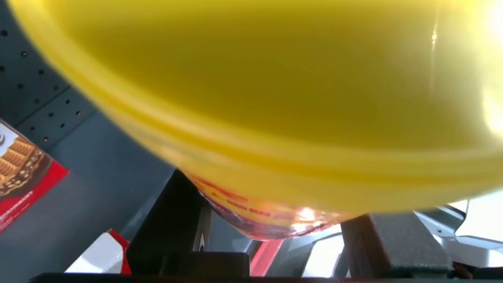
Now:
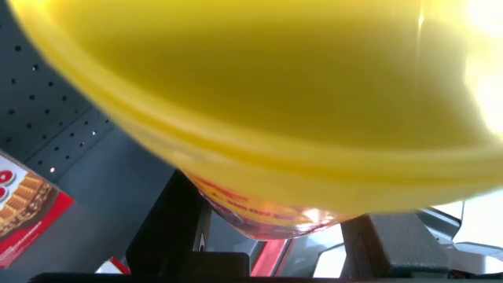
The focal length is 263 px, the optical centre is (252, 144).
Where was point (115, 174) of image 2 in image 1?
[113, 146]
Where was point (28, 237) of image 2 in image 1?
[18, 206]
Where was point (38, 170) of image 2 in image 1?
[29, 136]
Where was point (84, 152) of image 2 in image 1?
[80, 122]
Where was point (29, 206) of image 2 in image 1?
[19, 173]
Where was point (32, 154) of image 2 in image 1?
[24, 118]
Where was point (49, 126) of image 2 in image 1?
[43, 89]
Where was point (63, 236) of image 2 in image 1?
[55, 207]
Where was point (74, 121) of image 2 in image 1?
[70, 86]
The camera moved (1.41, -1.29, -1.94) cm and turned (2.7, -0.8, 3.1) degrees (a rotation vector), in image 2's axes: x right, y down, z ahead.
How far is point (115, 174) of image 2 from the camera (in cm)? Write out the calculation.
Same point in image 1: (113, 146)
Lens distortion: small
Without the rotation = (113, 146) rotated by (-2.7, 0.8, -3.1) degrees = (118, 166)
Parallax in y = 166 - 174 = -8 px, too small to triangulate
Depth: about 37.1 cm
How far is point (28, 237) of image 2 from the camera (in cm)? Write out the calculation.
Same point in image 1: (18, 206)
Lens distortion: small
Without the rotation = (18, 206) rotated by (-2.7, 0.8, -3.1) degrees = (25, 231)
Parallax in y = 231 - 237 = -6 px, too small to triangulate
Depth: about 30.5 cm
